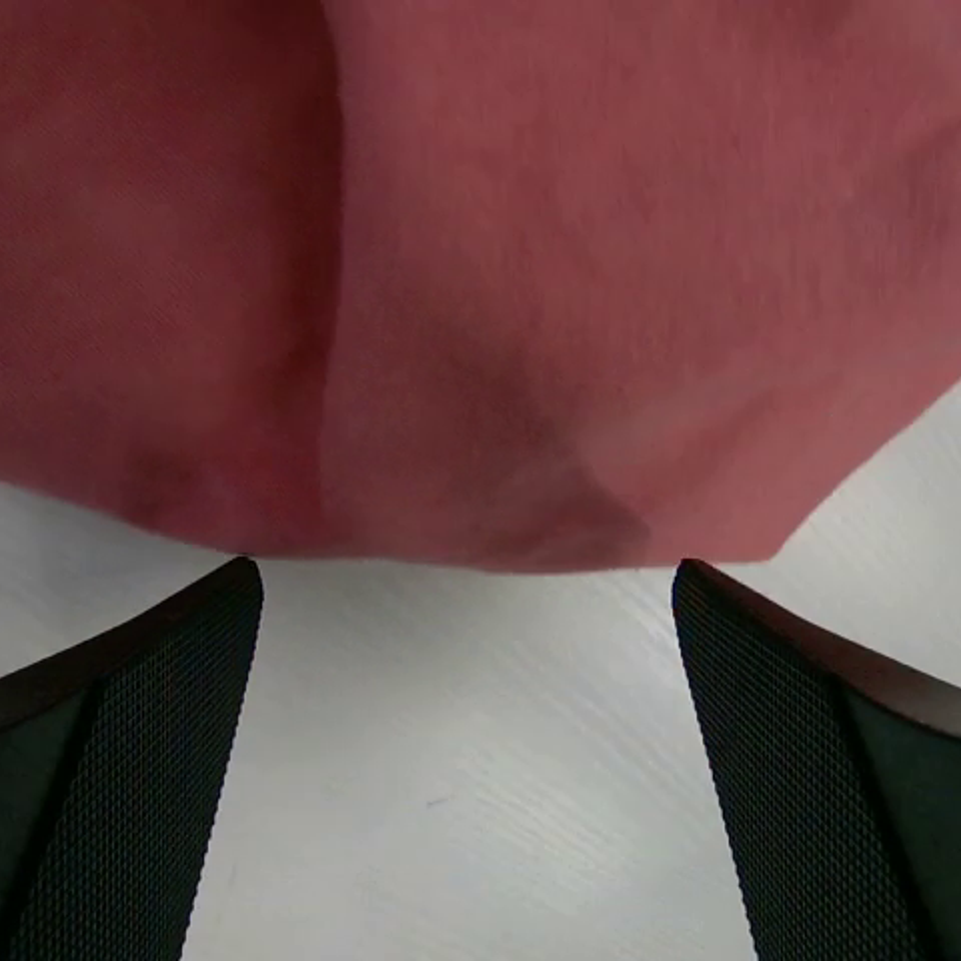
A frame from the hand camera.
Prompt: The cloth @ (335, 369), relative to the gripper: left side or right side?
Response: Left.

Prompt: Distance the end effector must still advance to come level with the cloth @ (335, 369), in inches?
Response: 1 in.

